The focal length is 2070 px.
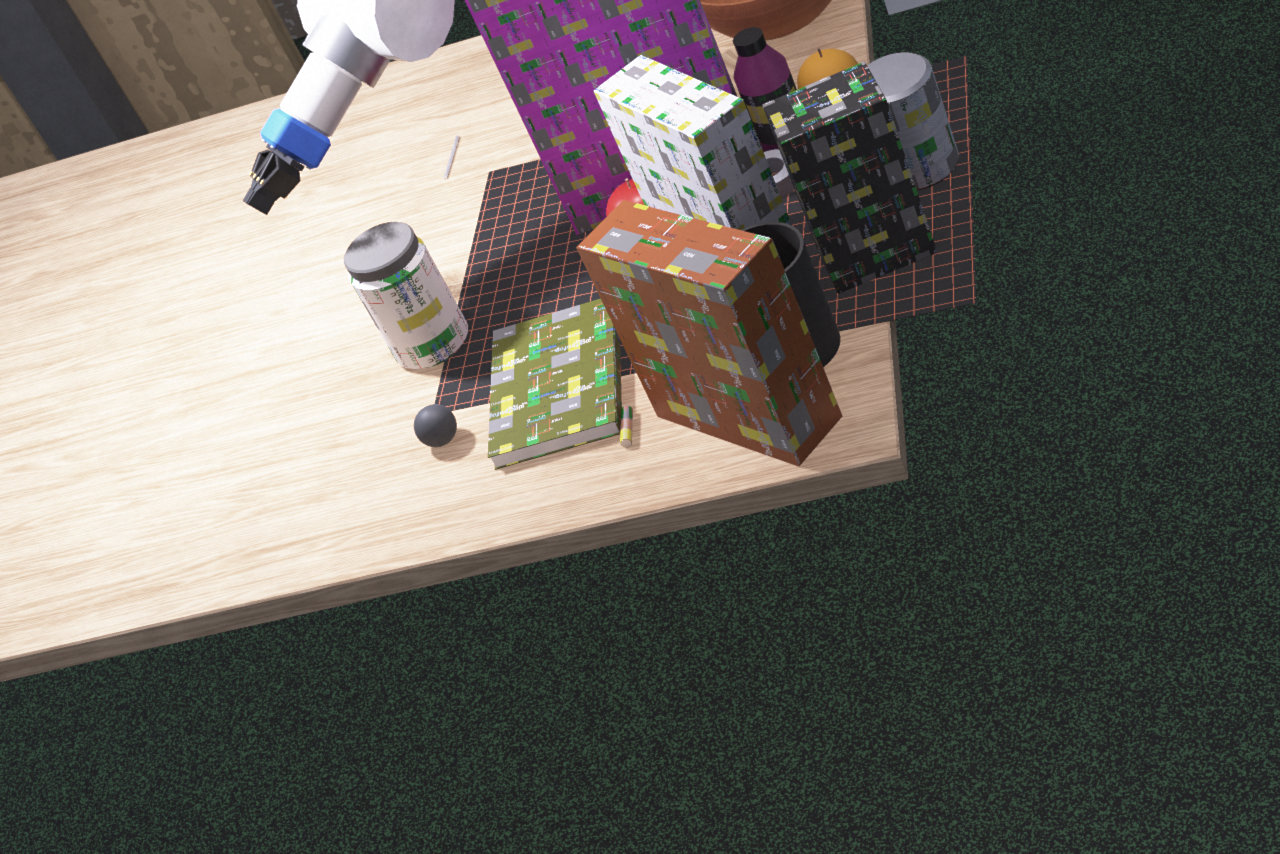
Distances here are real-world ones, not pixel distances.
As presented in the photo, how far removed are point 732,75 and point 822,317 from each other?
1.367ft

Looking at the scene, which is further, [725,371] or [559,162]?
[559,162]

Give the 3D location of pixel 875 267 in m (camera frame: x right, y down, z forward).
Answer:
(0.211, -0.143, 1.858)

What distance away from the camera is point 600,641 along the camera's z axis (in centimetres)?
281.0

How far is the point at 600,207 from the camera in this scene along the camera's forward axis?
6.753 feet

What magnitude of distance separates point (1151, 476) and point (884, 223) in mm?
986

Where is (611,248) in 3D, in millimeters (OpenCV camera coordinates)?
(-23, -145, 1689)

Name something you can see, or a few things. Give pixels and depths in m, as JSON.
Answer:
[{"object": "jar", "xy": [405, 295], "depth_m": 1.942}, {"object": "book", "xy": [554, 384], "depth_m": 1.892}]

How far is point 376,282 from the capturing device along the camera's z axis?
1934mm

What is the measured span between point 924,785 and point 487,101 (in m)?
0.95

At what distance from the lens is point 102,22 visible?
11.449 feet

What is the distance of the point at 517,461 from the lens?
6.094ft

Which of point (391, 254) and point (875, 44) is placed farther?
point (875, 44)

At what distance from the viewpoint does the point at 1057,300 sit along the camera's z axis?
2.98 m

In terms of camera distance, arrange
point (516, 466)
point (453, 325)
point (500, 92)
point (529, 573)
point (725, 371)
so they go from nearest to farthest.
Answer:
point (725, 371), point (516, 466), point (453, 325), point (500, 92), point (529, 573)

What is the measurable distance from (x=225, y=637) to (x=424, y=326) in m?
1.26

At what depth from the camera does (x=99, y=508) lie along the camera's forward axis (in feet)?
6.67

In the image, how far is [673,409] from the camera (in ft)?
5.92
